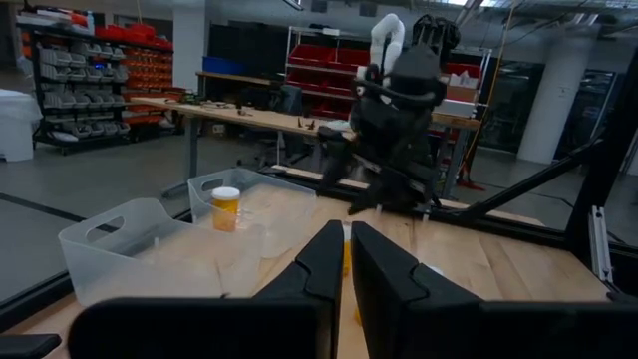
**Question:** To center the gripper on the larger bin located at column 110, row 270, go left or right?
**Answer:** left

**Question:** How far is it, along the gripper's heading, from the fingertips to the larger bin located at column 110, row 270?
**Answer:** about 18.4 centimetres

**Question:** How much up-down offset separates the larger bin located at column 110, row 270 from the TCP's approach line in the tool frame?
**Answer:** down: 14.5 centimetres

